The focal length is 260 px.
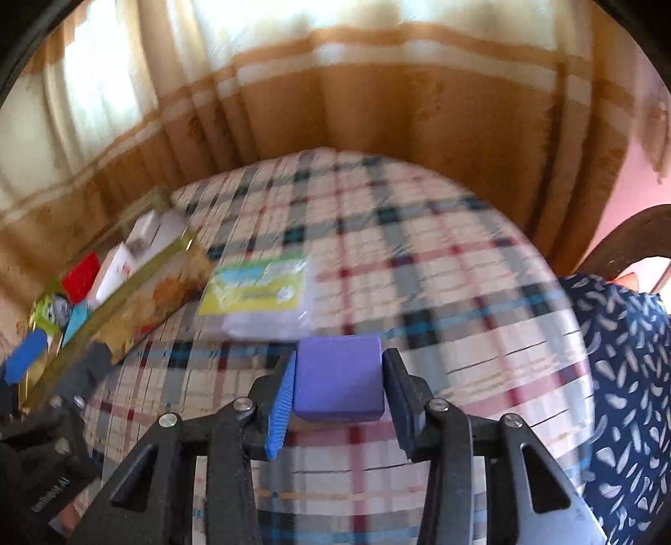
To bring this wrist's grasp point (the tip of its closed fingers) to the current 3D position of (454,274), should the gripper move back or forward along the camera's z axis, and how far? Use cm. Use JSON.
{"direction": "forward", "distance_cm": 2.9}

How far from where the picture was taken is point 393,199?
223mm

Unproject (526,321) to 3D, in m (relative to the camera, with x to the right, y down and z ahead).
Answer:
(0.112, 0.019, 0.124)

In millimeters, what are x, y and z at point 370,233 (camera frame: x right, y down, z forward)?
(25, -44, 201)

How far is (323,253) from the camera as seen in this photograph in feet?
0.652

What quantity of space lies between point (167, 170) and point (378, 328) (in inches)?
29.20

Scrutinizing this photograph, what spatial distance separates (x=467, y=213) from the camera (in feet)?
0.631

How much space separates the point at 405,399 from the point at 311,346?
5.1 centimetres

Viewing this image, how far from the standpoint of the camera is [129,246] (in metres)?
0.237

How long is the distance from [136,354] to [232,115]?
470mm

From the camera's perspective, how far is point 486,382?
0.110 m

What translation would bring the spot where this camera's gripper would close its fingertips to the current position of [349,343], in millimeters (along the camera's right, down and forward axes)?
(4, -12, -15)

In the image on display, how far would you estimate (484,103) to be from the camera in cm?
26.8

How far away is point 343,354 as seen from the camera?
4.37 inches

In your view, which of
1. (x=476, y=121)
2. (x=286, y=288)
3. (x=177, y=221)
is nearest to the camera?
(x=286, y=288)

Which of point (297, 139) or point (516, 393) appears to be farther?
point (297, 139)

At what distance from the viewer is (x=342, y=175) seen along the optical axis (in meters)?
0.266

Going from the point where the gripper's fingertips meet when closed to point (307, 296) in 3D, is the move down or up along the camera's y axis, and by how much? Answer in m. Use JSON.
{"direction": "up", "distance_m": 0.032}

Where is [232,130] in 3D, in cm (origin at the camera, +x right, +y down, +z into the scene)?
(-22.0, -33.0, 42.8)

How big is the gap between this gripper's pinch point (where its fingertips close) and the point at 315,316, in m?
0.043

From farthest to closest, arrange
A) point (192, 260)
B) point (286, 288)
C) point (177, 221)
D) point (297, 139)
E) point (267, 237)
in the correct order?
point (297, 139)
point (177, 221)
point (267, 237)
point (192, 260)
point (286, 288)

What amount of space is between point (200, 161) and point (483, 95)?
594 mm

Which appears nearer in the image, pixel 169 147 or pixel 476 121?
pixel 476 121

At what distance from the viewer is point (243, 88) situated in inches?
13.06

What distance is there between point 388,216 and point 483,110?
28.5 cm
